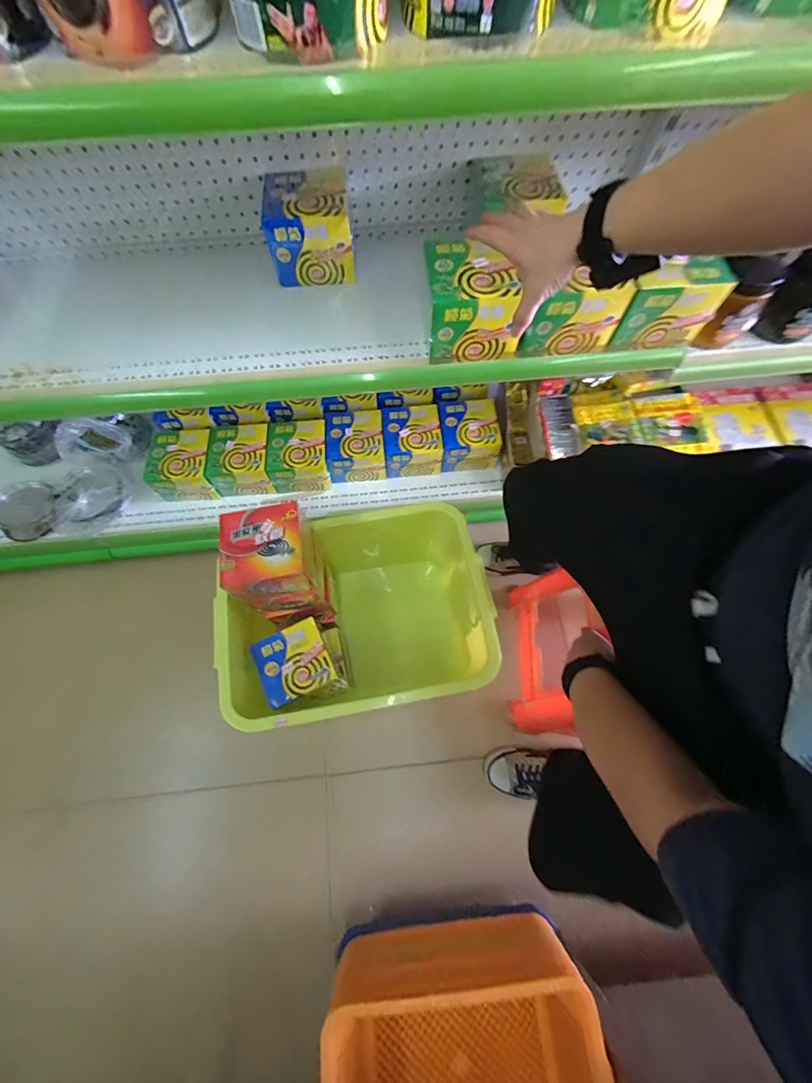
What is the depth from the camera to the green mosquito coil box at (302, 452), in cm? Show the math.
Opposite edges: (298, 421), (298, 493)
Actual size parallel to the image plane: about 17.6 cm
Size in the image = 493 - 421 = 72 px
Focal length: about 400 px
Depth = focal length * actual size / size in the image = 400 * 17.6 / 72 = 97.8 cm
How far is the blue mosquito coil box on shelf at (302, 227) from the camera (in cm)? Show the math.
Opposite edges: (307, 170), (307, 286)
Actual size parallel to the image plane: about 19.6 cm
Size in the image = 286 - 170 = 116 px
Depth = focal length * actual size / size in the image = 400 * 19.6 / 116 = 67.6 cm
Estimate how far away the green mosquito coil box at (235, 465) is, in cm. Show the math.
Opposite edges: (239, 425), (239, 496)
Actual size parallel to the image plane: about 17.1 cm
Size in the image = 496 - 425 = 71 px
Depth = focal length * actual size / size in the image = 400 * 17.1 / 71 = 96.3 cm
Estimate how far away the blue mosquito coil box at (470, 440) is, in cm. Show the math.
Opposite edges: (470, 400), (470, 470)
Actual size parallel to the image plane: about 17.5 cm
Size in the image = 470 - 400 = 70 px
Depth = focal length * actual size / size in the image = 400 * 17.5 / 70 = 100.0 cm
